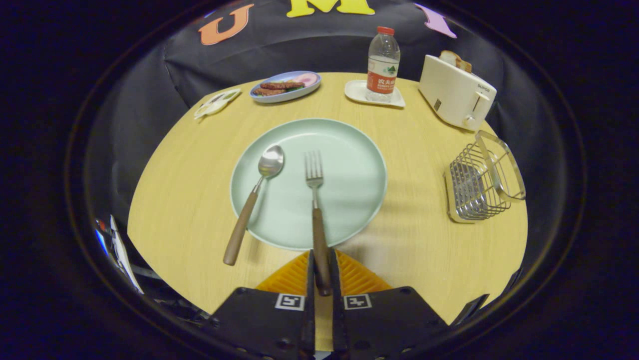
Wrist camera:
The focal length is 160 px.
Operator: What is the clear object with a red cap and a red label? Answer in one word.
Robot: Bottle
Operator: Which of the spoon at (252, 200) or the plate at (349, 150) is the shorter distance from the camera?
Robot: spoon
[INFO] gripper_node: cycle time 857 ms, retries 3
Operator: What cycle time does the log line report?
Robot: 857 ms
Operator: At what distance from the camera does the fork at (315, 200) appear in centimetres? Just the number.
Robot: 18.7
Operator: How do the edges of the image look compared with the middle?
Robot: Dark, with a round fisheye border
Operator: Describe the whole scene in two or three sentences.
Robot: A round, light wood table is set with a pale green plate, a spoon and a fork with brown handles, and a gripper reaches in from the bottom. Around the plate are a smaller dish of food, a bottle, a white toaster and a wire basket. Dark fabric hangs behind the table, with colourful letters on it.
